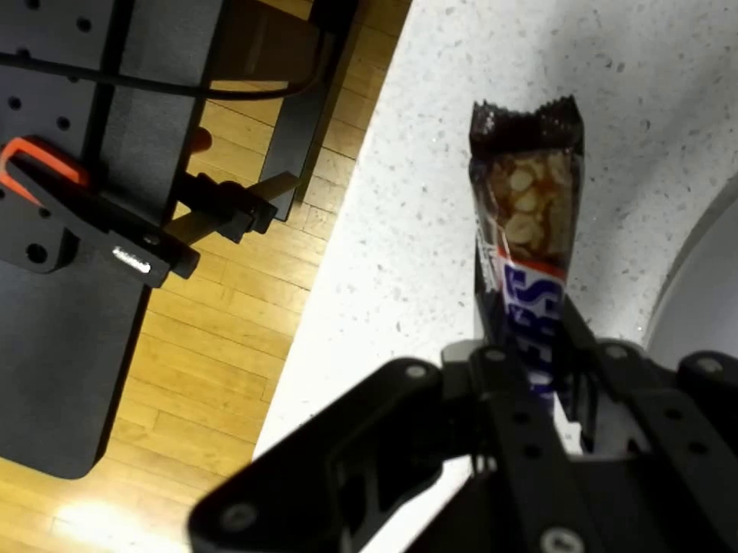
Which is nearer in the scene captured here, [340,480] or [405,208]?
[340,480]

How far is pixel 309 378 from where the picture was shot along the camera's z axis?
257 mm

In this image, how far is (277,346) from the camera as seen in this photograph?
4.122ft

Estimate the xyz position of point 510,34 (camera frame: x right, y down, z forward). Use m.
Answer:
(0.051, -0.088, 0.198)

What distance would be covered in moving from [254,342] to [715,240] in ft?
3.72

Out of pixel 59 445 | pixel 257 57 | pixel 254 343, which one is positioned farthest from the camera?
pixel 254 343

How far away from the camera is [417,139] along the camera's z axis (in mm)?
215

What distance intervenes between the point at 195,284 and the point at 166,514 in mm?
630

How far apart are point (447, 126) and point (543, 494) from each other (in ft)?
0.53

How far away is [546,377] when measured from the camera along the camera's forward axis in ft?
0.49

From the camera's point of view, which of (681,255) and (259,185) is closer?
(681,255)

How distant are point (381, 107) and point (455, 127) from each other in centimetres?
2.9

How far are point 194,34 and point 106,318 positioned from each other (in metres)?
0.17

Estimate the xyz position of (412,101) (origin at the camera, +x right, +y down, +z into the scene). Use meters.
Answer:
(0.017, -0.066, 0.211)

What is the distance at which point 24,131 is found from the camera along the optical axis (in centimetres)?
30.9

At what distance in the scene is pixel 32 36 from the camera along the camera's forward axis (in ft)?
0.96

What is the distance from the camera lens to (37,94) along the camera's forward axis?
0.988 feet

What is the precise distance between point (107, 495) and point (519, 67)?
61.37 inches

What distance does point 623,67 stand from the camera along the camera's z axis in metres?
0.20

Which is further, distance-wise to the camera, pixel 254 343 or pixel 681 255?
pixel 254 343

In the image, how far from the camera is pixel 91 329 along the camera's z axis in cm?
35.8

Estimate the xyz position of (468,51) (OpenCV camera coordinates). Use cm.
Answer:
(3.6, -8.3, 20.2)

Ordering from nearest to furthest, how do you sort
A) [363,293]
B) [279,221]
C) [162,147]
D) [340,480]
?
[340,480], [363,293], [162,147], [279,221]
